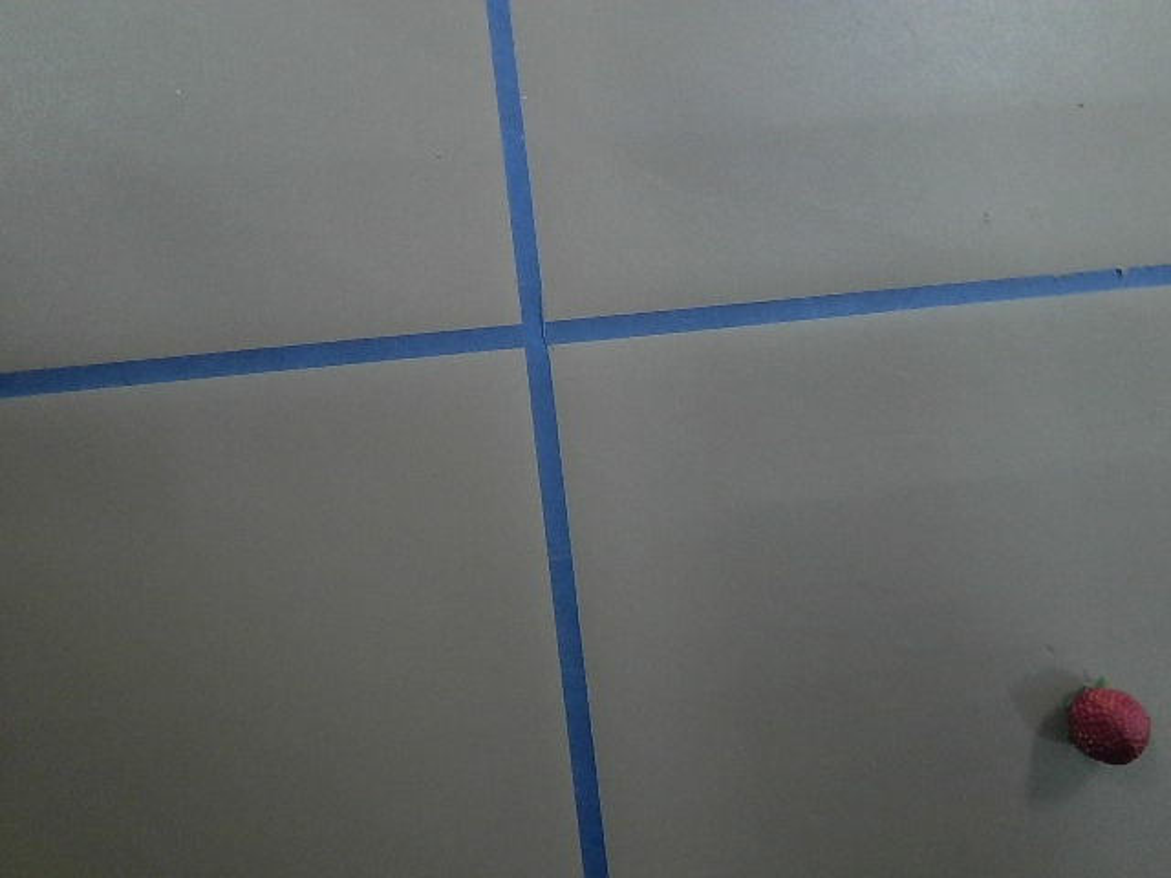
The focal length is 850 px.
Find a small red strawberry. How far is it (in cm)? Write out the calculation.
Location: (1107, 717)
Opposite edges: (1092, 757), (1125, 692)
Span in pixels = √((1125 - 1092)² + (757 - 692)²) = 73 px
Actual span ≈ 3.0 cm
Distance from the camera = focal length · actual span / span in pixels = 850 · 3.0 / 73 = 34.9 cm
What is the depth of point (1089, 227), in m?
0.38
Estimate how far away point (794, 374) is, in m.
0.36
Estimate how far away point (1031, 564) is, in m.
0.37
